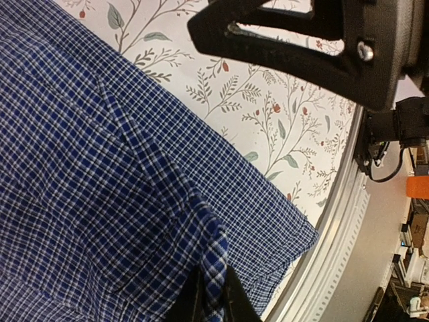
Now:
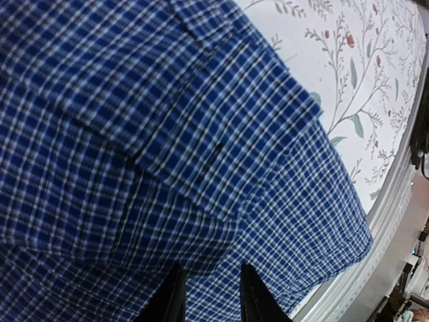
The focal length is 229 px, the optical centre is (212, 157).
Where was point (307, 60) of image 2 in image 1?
[245, 134]
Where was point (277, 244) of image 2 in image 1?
[244, 240]
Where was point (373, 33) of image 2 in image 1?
[298, 92]
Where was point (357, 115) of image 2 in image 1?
[289, 154]
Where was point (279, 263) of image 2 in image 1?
[249, 252]
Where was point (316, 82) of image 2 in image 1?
[252, 145]
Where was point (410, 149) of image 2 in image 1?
[355, 161]
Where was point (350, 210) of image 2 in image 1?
[291, 216]
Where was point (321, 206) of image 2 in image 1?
[269, 216]
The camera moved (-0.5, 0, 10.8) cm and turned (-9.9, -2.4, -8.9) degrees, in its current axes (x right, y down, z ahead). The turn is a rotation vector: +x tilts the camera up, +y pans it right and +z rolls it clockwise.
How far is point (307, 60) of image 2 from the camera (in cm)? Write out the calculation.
In image 1: (245, 134)
Lens distortion: too large to triangulate
Depth by eye ≈ 11.7 cm
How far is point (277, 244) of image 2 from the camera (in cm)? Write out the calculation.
In image 1: (244, 240)
Lens distortion: too large to triangulate
Depth by eye ≈ 12.1 cm
